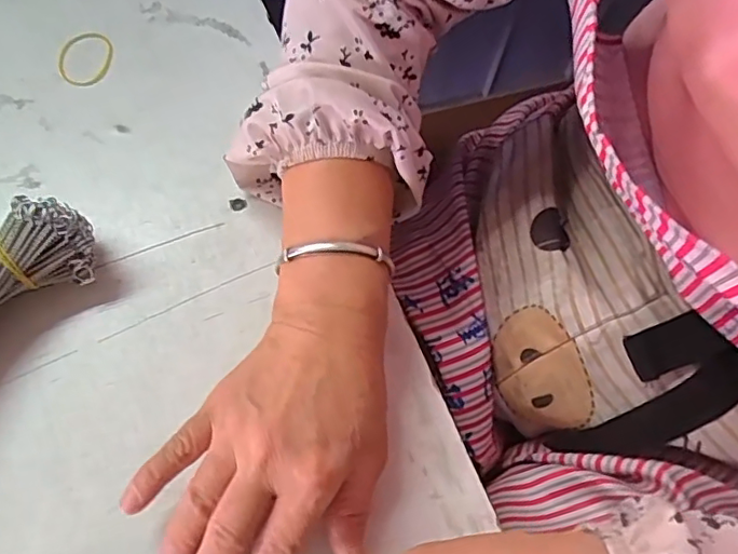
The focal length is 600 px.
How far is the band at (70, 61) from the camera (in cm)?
41.7
